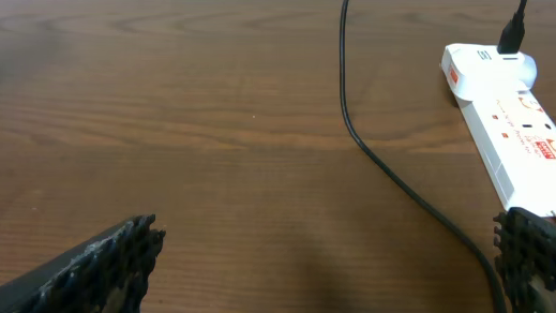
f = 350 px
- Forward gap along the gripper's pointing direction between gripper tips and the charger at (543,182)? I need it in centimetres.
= 12.4
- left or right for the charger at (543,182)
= right
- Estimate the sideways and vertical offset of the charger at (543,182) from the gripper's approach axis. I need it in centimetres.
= right: 15.2 and down: 6.6
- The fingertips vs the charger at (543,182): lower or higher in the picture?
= lower
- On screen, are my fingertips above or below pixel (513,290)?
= above
